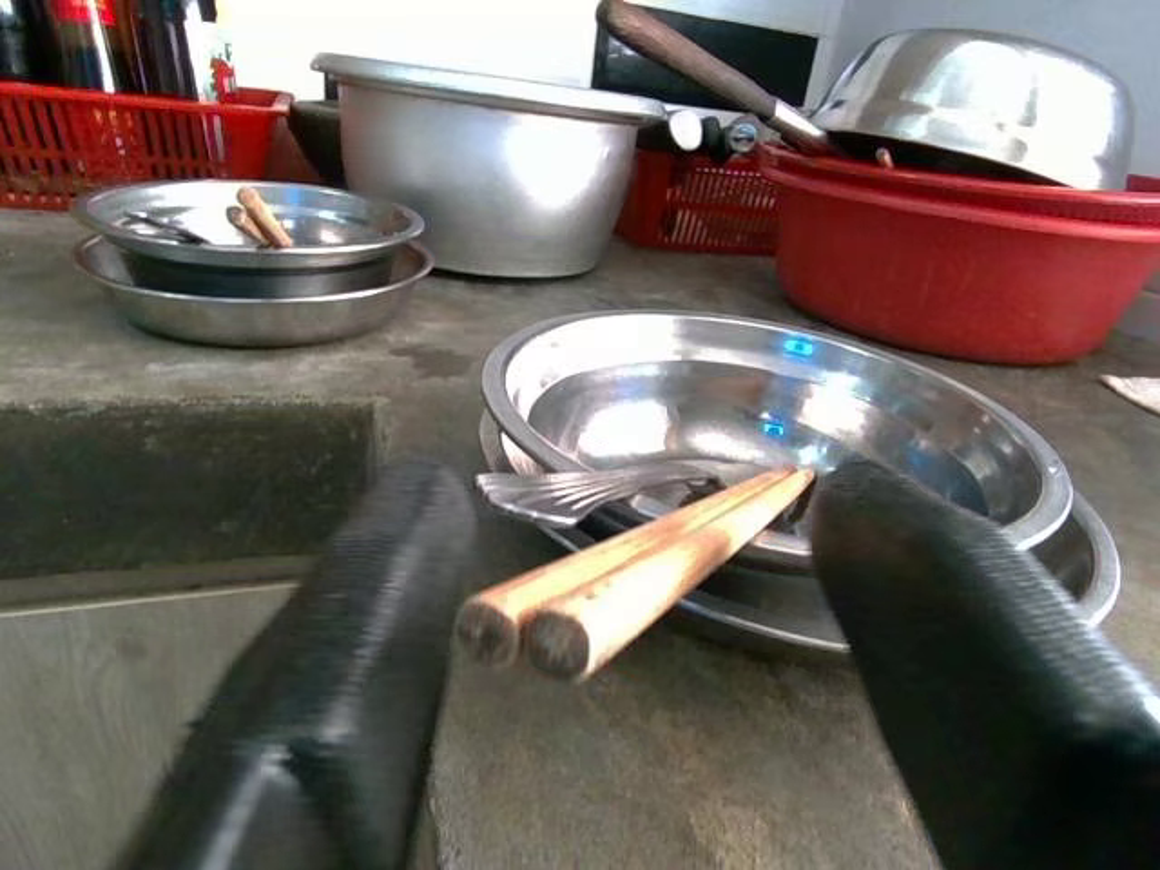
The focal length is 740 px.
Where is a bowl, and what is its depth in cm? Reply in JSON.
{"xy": [609, 388], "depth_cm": 25.8}
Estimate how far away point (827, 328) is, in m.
0.471
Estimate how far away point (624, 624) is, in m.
0.070
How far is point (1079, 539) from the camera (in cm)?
20.4
